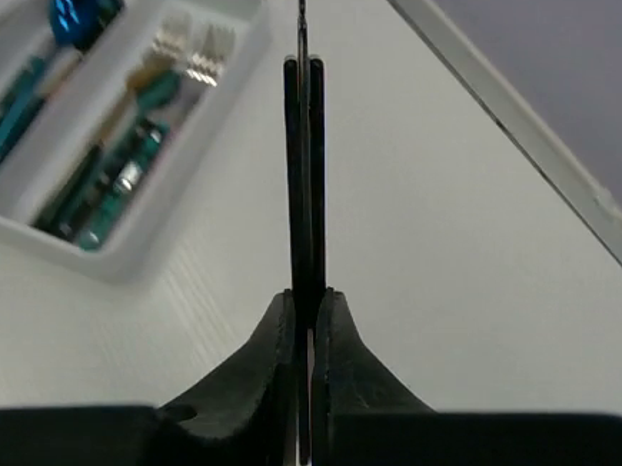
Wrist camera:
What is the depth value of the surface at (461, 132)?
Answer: 469 millimeters
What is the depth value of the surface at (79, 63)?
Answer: 475 millimeters
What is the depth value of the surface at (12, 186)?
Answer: 419 millimeters
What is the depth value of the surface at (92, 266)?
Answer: 383 millimeters
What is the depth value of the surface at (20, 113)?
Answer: 446 millimeters
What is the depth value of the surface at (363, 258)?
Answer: 414 millimeters
